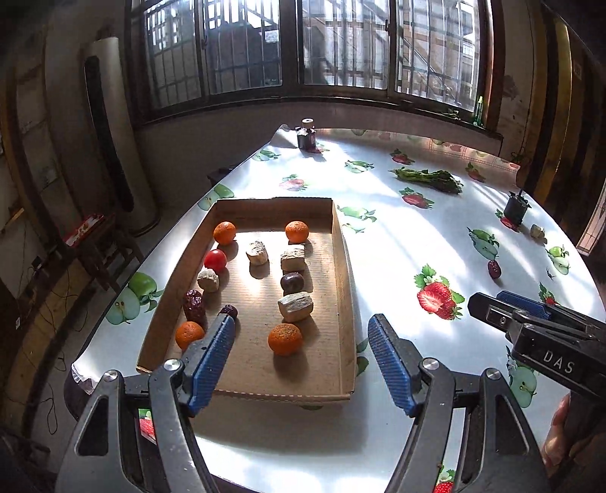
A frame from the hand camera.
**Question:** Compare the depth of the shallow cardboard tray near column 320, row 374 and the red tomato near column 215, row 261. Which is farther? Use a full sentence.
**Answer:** Of the shallow cardboard tray near column 320, row 374 and the red tomato near column 215, row 261, the one farther from the camera is the red tomato.

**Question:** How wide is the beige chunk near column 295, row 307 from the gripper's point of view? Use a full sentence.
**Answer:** The width across the beige chunk near column 295, row 307 works out to 3.5 cm.

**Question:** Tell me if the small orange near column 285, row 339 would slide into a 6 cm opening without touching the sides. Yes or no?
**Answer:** Yes

